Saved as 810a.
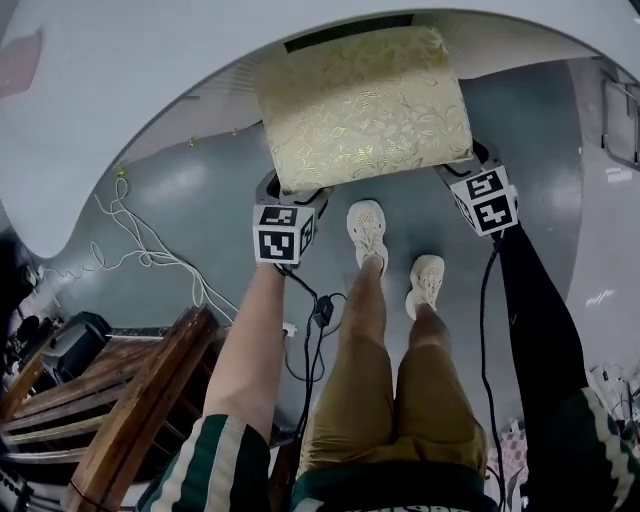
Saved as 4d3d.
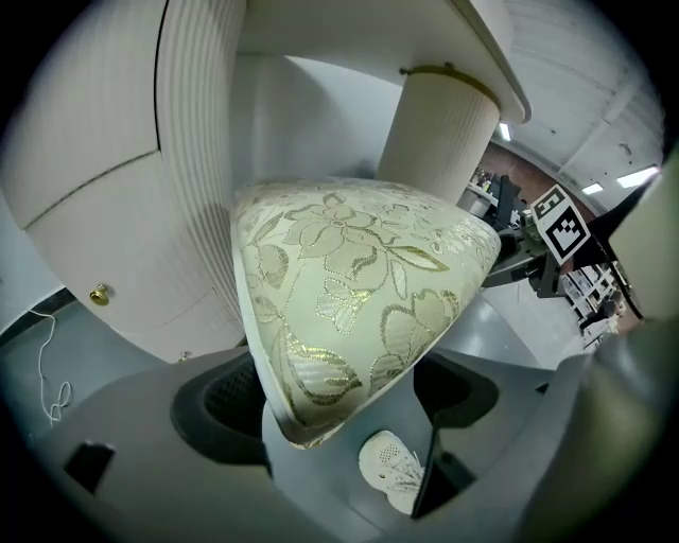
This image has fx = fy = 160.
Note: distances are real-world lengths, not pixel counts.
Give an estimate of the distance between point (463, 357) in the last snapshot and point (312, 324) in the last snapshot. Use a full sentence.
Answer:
The segment joining point (463, 357) in the last snapshot and point (312, 324) in the last snapshot has a length of 9.2 cm.
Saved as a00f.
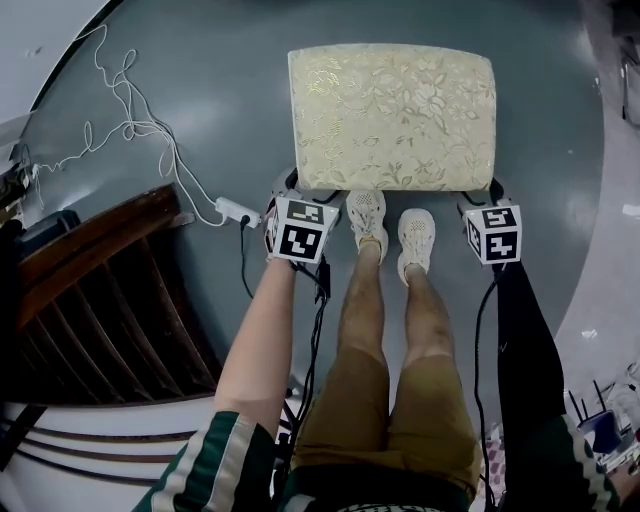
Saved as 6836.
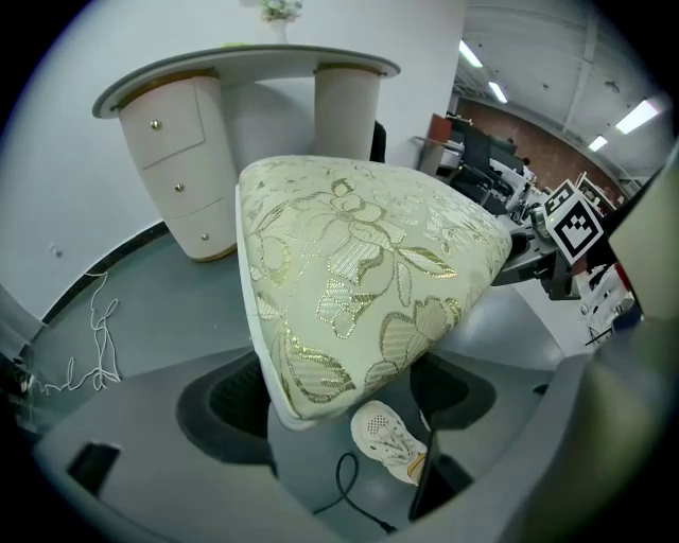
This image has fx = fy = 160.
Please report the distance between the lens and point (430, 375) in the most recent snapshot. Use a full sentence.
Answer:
From where the picture was taken, point (430, 375) in the most recent snapshot is about 8.3 cm away.
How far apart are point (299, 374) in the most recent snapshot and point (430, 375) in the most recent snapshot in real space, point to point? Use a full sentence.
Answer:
The actual distance between point (299, 374) in the most recent snapshot and point (430, 375) in the most recent snapshot is close to 7.9 cm.
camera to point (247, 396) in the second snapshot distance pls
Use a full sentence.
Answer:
Measured from the camera, point (247, 396) in the second snapshot is 7.0 cm away.
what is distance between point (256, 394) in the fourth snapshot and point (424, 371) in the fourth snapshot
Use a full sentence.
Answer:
The direct distance between point (256, 394) in the fourth snapshot and point (424, 371) in the fourth snapshot works out to 11.1 cm.
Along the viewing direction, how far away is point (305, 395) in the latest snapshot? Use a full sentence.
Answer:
The camera sees point (305, 395) in the latest snapshot at a depth of 7.1 cm.
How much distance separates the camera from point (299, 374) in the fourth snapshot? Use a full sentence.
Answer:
The distance from the camera to point (299, 374) in the fourth snapshot is 7.4 cm.
